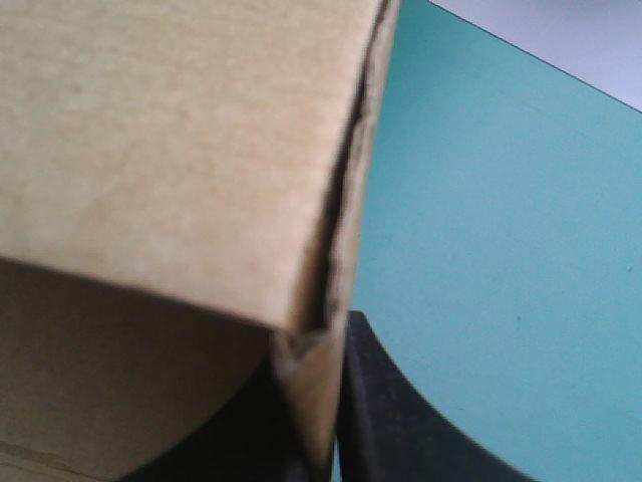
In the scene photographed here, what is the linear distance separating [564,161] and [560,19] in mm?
160

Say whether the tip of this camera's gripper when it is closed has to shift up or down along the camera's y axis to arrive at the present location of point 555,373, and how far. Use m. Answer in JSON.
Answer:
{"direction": "down", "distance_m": 0.058}

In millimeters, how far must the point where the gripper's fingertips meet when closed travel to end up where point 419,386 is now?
175

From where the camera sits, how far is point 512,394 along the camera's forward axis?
0.281 m

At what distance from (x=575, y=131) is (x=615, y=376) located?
184mm

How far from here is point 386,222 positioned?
1.067 feet

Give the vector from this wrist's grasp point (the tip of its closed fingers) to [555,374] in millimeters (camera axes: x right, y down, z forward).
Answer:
(134, 58, 167)

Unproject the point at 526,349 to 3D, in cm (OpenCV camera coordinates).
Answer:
(12.1, 7.8, 29.4)

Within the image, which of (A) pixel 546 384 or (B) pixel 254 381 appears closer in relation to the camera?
(B) pixel 254 381

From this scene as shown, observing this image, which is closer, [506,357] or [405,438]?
[405,438]

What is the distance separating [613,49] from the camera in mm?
432

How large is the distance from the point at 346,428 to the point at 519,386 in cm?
23.0

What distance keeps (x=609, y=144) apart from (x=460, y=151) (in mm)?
119

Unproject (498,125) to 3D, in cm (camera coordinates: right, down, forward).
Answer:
(13.5, -7.0, 37.7)

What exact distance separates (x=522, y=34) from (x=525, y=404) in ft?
1.009

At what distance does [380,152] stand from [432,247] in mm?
79

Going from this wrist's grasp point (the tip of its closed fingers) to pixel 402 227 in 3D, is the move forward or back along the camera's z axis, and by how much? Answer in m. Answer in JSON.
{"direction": "forward", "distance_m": 0.203}

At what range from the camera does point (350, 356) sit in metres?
0.096

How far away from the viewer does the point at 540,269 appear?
1.052ft

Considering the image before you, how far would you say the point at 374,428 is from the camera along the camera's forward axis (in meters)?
0.072

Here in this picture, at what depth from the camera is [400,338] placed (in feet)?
0.948

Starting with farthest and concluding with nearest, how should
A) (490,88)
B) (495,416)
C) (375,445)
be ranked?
(490,88) > (495,416) > (375,445)

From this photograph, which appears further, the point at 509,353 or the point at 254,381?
the point at 509,353

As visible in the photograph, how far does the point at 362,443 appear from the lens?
6.8 centimetres

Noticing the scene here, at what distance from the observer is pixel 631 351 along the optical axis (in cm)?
30.0

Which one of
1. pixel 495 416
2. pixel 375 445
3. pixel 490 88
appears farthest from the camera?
pixel 490 88

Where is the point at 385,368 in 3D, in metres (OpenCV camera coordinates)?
(0.012, 0.028, 0.092)
